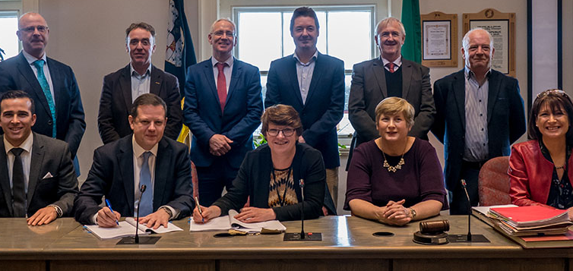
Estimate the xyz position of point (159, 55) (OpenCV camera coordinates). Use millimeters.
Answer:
(-1011, -643, 4444)

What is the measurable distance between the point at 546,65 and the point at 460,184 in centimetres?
164

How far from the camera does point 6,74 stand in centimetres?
322

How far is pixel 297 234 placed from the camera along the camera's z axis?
2.10 metres

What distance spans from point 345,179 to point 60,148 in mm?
2351

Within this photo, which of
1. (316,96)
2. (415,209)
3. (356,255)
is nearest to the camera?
(356,255)

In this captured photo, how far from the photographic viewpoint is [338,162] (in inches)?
133

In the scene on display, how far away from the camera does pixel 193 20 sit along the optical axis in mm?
4369

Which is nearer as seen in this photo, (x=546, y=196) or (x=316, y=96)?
(x=546, y=196)

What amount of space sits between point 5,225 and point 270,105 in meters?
1.57

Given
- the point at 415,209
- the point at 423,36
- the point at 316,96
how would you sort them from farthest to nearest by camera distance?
1. the point at 423,36
2. the point at 316,96
3. the point at 415,209

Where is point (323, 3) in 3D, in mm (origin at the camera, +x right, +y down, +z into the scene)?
(295, -1060, 4464)

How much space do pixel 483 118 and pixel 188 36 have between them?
2.23 m

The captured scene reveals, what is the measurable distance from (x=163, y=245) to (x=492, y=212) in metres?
1.26

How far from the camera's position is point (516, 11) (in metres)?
4.30

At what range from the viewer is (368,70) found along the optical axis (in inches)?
128

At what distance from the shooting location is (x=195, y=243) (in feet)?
6.53

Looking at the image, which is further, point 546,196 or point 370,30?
point 370,30

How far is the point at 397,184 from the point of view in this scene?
2565 mm

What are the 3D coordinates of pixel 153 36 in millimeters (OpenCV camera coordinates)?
(-807, -598, 3365)

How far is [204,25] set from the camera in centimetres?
439

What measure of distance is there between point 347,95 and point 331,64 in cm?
122

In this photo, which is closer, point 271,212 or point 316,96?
point 271,212
